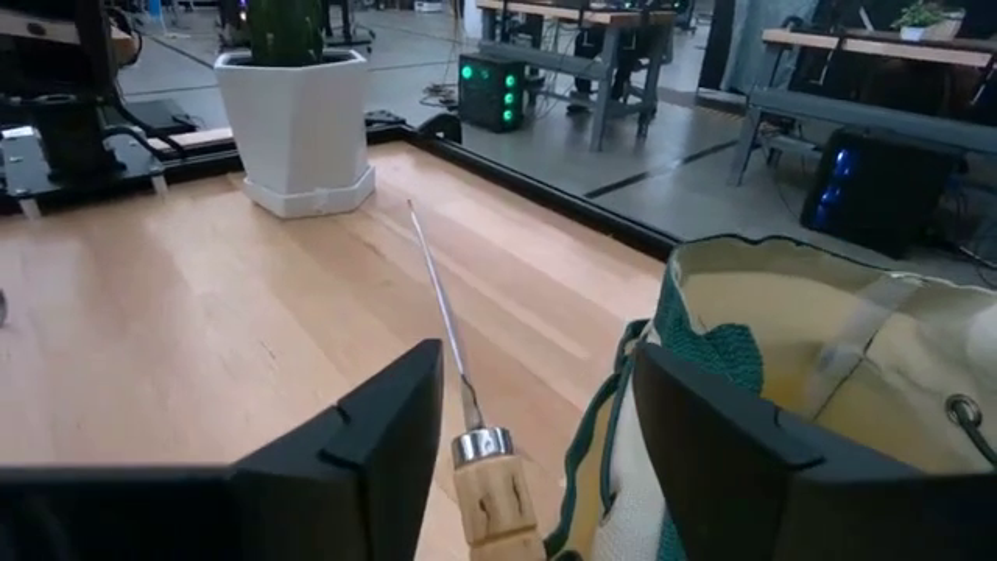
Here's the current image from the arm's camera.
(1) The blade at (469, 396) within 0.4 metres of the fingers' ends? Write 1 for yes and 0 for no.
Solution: 1
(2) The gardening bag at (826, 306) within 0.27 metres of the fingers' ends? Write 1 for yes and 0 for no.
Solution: 1
